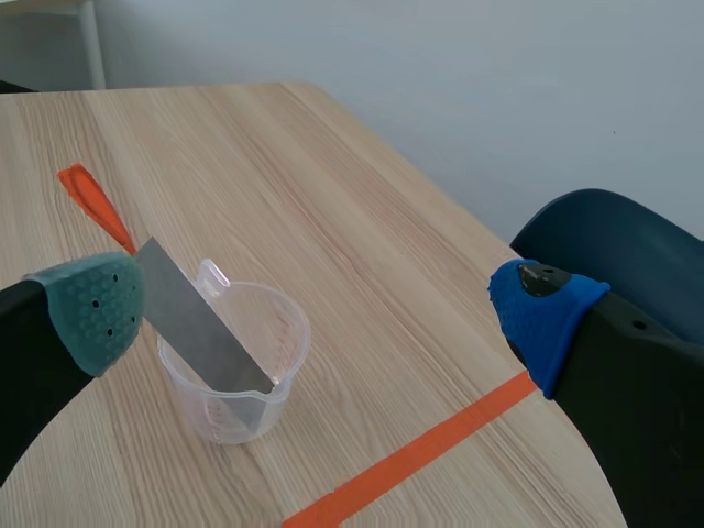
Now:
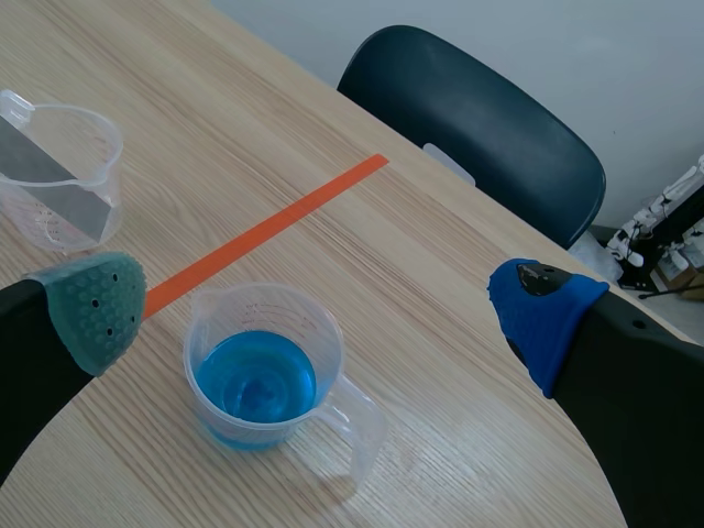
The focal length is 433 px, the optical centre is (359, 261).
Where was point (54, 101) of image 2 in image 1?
[240, 247]
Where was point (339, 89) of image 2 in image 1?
[513, 247]
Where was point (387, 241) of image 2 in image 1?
[587, 482]
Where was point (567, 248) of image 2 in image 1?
out of view
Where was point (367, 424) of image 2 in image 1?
out of view
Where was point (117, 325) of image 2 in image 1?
on the gripper
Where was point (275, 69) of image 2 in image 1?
[453, 226]
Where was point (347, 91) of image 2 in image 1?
[522, 250]
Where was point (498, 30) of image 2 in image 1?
[686, 183]
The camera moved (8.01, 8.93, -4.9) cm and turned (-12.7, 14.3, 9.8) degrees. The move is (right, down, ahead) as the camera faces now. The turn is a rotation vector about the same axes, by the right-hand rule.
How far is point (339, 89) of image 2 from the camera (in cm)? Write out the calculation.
In image 1: (513, 247)
Lens distortion: small
With the camera's turn undone = (513, 247) rotated by (12.7, -14.3, -9.8) degrees = (390, 135)
Shift in x = 390 - 339 = 51 px
Pixels from centre = 390 - 359 = 31 px
Depth = (focal length * move right - pixels from centre * move ahead) / shift = (433 * 8.01 - 31 * (-4.9)) / 51 = (3468.33 - (-151.9)) / 51 = 3620.23 / 51 = 71.0 cm
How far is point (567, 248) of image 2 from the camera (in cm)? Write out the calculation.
In image 1: out of view, so can't triangulate
Depth by eye: about 55.5 cm
